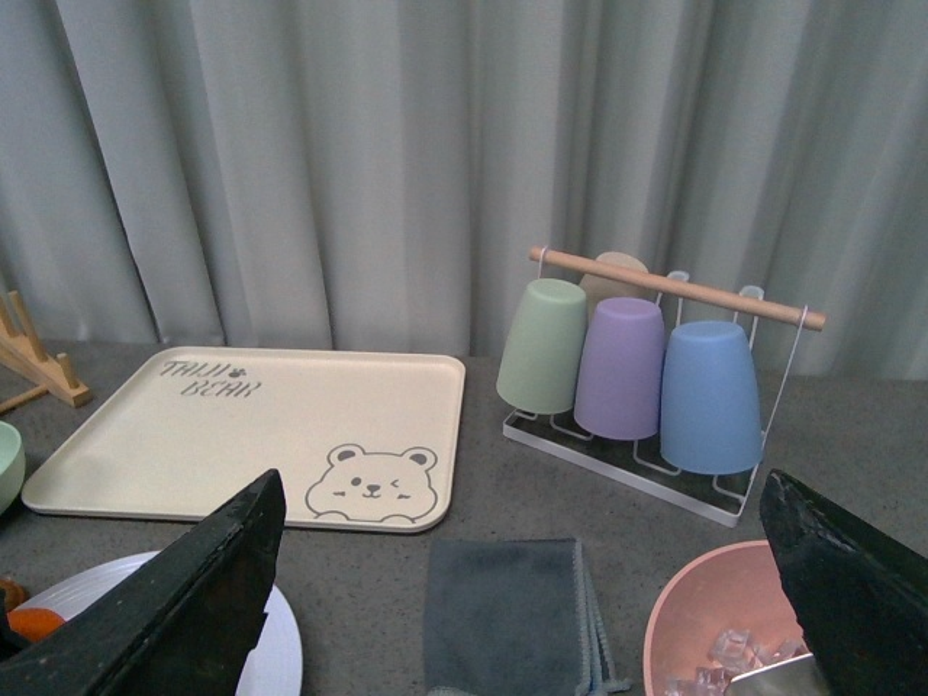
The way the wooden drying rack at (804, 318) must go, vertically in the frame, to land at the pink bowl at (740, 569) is down.
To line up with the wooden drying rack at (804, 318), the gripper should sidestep right.
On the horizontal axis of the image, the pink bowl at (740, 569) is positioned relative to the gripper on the right.
